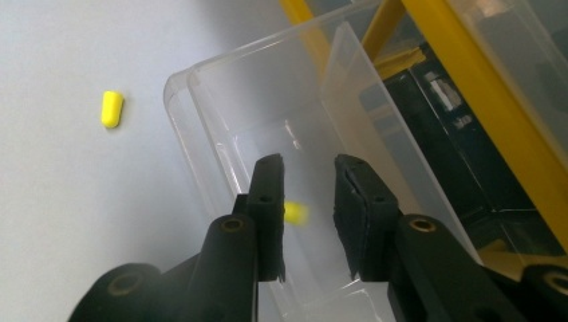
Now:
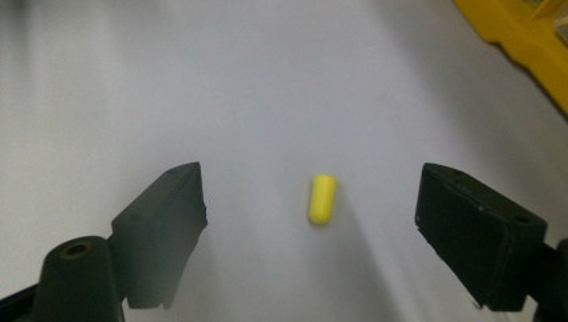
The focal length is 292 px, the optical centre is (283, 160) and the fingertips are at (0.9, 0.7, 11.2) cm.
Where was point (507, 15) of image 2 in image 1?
out of view
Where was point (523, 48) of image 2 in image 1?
out of view
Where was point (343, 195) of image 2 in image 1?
[131, 104]
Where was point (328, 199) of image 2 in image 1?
[115, 109]
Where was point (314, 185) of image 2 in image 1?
[103, 99]
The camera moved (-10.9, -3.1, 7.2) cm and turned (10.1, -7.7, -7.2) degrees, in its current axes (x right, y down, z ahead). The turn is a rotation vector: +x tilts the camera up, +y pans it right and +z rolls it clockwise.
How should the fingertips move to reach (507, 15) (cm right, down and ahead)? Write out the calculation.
In image 1: out of view, so can't triangulate
Estimated depth ≈ 17.6 cm
Right of the camera = (x − centre x) × depth / focal length = (507 − 283) × 17.6 / 292 = 13.5 cm
Down from the camera = (y − centre y) × depth / focal length = (15 − 160) × 17.6 / 292 = -8.7 cm
Offset = (right, down, depth) − fingertips = (13.5, -8.7, 17.6) − (0.9, 0.7, 11.2) = (12.6, -9.4, 6.4) cm
Is that point where the fingertips would close? no
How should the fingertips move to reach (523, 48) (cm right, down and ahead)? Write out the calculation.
In image 1: out of view, so can't triangulate
Estimated depth ≈ 17.3 cm
Right of the camera = (x − centre x) × depth / focal length = (523 − 283) × 17.3 / 292 = 14.2 cm
Down from the camera = (y − centre y) × depth / focal length = (48 − 160) × 17.3 / 292 = -6.6 cm
Offset = (right, down, depth) − fingertips = (14.2, -6.6, 17.3) − (0.9, 0.7, 11.2) = (13.3, -7.3, 6.1) cm
Is that point where the fingertips would close? no
